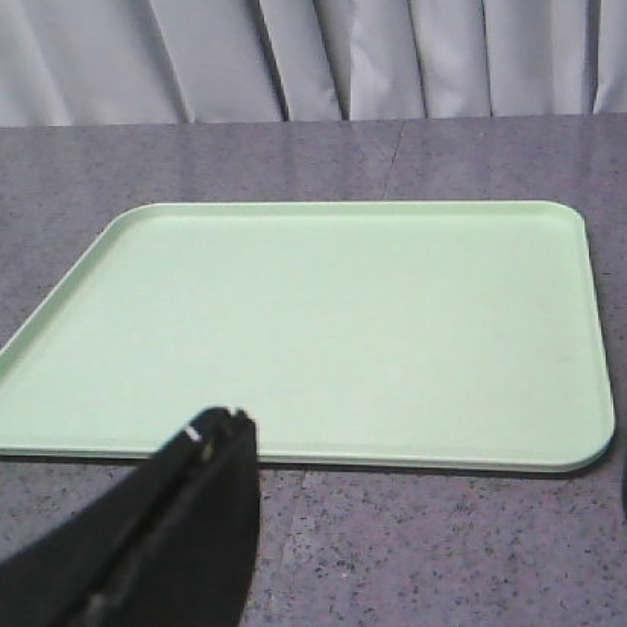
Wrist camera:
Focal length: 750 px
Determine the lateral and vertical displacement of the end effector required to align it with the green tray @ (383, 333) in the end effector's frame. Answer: The gripper should go 2.9 cm to the left and 14.7 cm down.
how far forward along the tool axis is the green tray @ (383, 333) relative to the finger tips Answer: 33.3 cm ahead.
